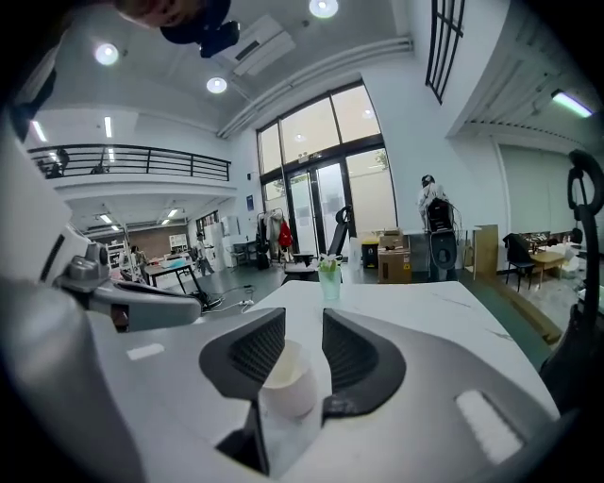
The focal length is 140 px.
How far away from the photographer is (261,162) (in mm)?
3750

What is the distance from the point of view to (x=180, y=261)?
1.519 m

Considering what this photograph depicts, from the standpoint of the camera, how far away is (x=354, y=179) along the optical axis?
2628 millimetres

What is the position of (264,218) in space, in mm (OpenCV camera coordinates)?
(-968, -533, 3451)

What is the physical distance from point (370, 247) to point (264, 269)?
249.0 cm

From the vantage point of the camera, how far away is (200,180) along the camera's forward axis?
10.549ft

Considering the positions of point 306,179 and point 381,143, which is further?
point 306,179

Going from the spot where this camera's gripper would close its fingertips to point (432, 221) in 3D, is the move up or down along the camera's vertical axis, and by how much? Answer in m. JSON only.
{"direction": "up", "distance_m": 0.257}

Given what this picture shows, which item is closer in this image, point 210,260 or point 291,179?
point 291,179

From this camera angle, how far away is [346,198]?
2.756 m

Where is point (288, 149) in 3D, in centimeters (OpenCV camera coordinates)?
(-38.7, -227.1, 322.7)

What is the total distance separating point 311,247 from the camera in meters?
3.411

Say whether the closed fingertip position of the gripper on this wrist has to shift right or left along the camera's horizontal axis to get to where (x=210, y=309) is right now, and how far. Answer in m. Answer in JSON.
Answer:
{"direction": "left", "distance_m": 1.334}

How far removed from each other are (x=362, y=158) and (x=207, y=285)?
13.815 feet

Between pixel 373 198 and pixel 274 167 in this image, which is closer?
pixel 373 198

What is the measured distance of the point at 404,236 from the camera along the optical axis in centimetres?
190.8

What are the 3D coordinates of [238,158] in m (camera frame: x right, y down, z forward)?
(-2.011, -2.520, 3.817)

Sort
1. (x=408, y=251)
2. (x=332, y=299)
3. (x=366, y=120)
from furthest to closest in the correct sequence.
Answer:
1. (x=366, y=120)
2. (x=408, y=251)
3. (x=332, y=299)

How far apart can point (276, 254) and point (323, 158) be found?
97.00 inches

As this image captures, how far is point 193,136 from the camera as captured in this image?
117.12 inches

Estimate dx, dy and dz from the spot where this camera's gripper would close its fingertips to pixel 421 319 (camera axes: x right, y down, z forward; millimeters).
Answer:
(286, 136, 149)

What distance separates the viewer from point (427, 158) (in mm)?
1676

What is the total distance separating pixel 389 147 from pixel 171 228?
705.6 cm

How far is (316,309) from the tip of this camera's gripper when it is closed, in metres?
0.336

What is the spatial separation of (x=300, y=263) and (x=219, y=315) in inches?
89.37

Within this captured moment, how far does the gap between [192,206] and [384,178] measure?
18.659 feet

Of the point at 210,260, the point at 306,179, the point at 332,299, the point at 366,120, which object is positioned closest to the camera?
the point at 332,299
